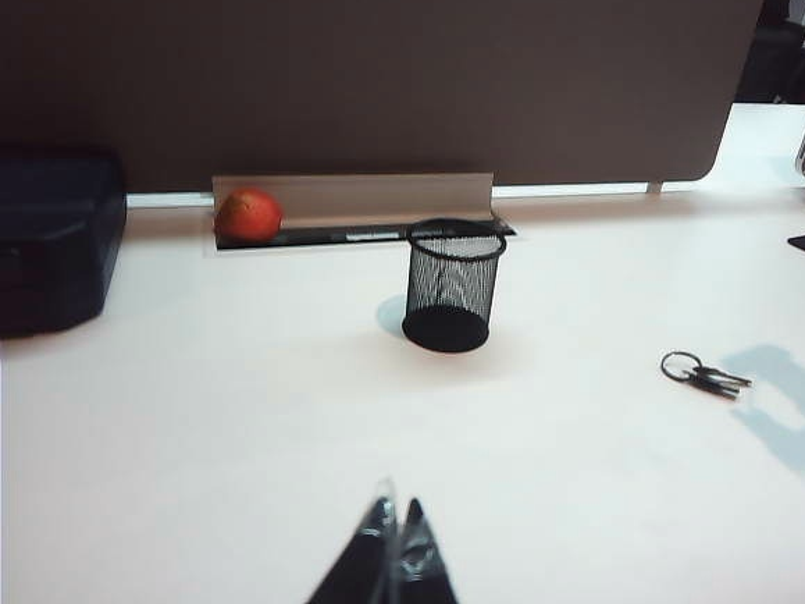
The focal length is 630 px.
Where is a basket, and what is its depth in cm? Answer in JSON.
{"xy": [455, 285], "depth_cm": 54.7}
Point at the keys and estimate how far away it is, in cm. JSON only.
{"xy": [702, 375], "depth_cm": 57.2}
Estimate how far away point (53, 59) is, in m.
0.67
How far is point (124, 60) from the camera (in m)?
0.69
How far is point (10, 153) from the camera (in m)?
0.66
